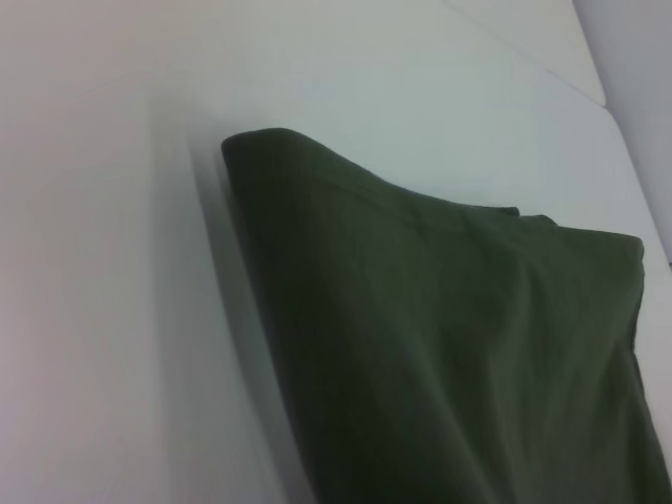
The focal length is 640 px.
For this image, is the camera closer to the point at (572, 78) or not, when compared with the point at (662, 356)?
no
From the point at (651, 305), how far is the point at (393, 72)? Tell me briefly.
14.1 inches or so.
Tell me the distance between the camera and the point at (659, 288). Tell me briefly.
About 23.8 inches.
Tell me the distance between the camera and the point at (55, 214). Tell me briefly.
Roughly 6.8 inches from the viewpoint.
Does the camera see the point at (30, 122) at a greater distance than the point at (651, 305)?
no
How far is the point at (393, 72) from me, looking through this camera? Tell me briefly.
Depth: 13.6 inches.
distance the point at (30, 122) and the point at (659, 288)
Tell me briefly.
Around 22.9 inches, point to point.
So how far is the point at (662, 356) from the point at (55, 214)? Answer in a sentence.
It's about 20.3 inches.
